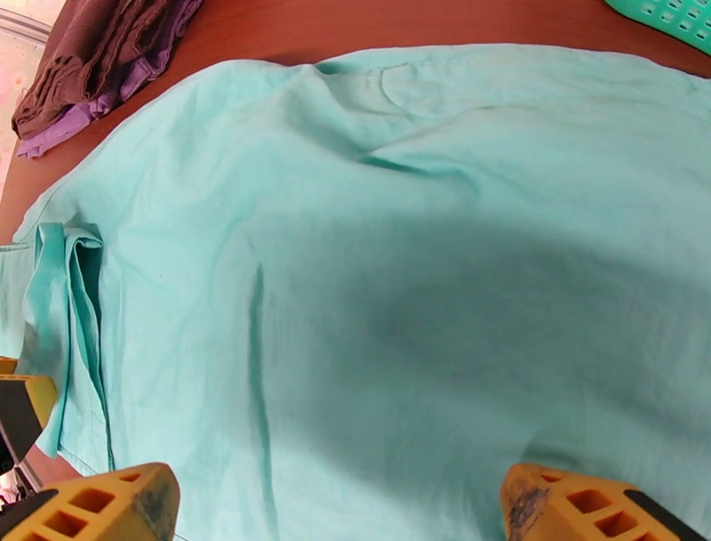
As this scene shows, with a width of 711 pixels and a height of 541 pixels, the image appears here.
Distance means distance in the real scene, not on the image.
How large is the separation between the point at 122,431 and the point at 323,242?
16.8cm

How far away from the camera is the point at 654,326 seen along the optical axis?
0.084 meters

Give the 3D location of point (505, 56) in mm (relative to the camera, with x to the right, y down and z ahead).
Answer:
(59, -90, 108)

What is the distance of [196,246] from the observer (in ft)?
0.500

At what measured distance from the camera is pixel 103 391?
0.189 meters

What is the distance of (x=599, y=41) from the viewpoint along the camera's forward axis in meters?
0.096

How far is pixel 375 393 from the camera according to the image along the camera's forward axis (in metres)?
0.118

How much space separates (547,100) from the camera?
0.101 meters

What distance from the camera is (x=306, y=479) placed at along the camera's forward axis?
4.93 inches

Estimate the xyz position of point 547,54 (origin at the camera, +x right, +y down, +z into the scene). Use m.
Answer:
(0.074, -0.090, 0.100)

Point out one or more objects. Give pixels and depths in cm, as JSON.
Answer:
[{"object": "trousers", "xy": [401, 268], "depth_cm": 11.7}, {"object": "brown cloth", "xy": [98, 53], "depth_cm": 14.7}]

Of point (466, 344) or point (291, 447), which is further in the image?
point (291, 447)

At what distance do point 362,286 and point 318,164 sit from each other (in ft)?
0.148

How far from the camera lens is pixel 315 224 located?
5.05 inches

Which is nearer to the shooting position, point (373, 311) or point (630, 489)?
point (630, 489)

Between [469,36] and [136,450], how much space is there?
26.6cm

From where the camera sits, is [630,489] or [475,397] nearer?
[630,489]

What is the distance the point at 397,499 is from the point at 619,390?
81mm
